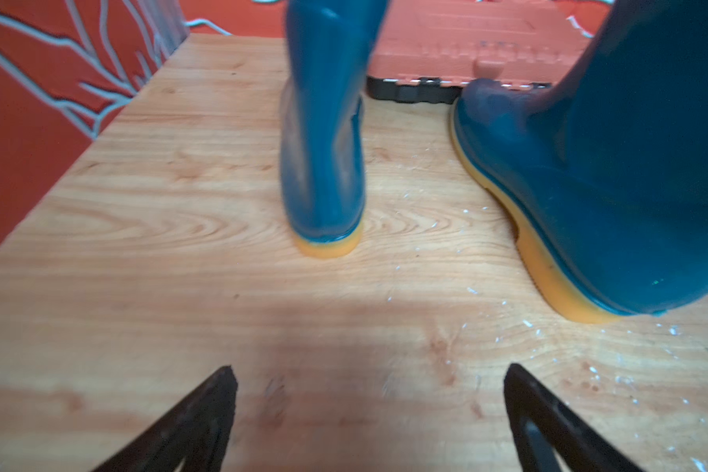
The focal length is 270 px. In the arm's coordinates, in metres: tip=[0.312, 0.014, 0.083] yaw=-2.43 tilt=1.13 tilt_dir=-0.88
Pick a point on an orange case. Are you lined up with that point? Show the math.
Orange case: pixel (475, 44)
Going straight down, the gripper lands at: (363, 403)
Offset right in the picture ≈ 0.121 m
Offset up in the picture ≈ 0.307 m
Picture right, in the arm's axes = (cos(yaw), sin(yaw)) = (cos(-2.43), sin(-2.43)) = (-0.757, -0.653)
Picture up, in the arm's axes = (-sin(yaw), cos(yaw)) = (0.653, -0.757)
Move = offset right · picture right + offset up · picture up = 0.121 · (-0.757, -0.653) + 0.307 · (0.653, -0.757) = (0.109, -0.311) m
New position = tip + move = (0.312, 0.014) + (0.109, -0.311) = (0.421, -0.297) m
Length of the move = √(0.109² + (-0.311)²) = 0.330 m
Lined up (within 0.02 m)? 0.330 ≥ 0.02, so no
